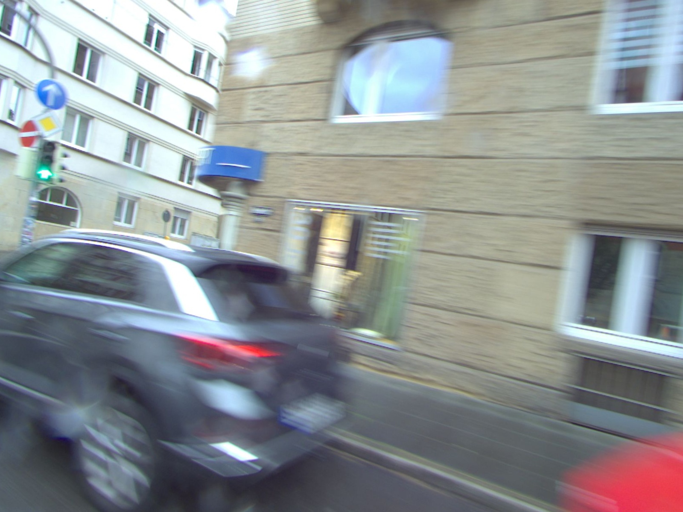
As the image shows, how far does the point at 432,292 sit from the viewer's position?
20.3ft

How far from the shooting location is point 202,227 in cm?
2787

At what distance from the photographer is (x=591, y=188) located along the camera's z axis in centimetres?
541

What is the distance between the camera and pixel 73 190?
2046 cm

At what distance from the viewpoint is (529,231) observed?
5.67 metres

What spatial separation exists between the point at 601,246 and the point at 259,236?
662 cm

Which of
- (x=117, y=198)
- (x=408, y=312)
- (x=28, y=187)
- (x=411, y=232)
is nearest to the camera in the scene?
(x=408, y=312)

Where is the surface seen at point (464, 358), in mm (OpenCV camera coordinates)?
(1703, 1373, 5866)

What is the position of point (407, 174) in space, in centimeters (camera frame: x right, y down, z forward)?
(101, -121, 657)

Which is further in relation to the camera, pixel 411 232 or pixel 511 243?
pixel 411 232

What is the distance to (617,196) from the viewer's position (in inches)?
207

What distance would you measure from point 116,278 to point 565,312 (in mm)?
5221

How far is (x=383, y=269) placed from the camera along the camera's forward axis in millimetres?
7230

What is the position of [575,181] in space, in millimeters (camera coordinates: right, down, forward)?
(2996, -912, 5527)

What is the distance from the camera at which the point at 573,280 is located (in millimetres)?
5539

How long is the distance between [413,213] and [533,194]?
66.1 inches

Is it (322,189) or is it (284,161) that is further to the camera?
(284,161)

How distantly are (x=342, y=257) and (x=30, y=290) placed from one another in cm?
515

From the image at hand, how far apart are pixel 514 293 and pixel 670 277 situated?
2.13 metres

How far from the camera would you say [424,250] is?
6322mm

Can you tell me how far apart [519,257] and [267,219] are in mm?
4375

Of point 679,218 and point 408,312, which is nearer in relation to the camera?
point 679,218

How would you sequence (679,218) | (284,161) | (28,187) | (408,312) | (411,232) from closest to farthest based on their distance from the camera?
(679,218)
(408,312)
(411,232)
(284,161)
(28,187)
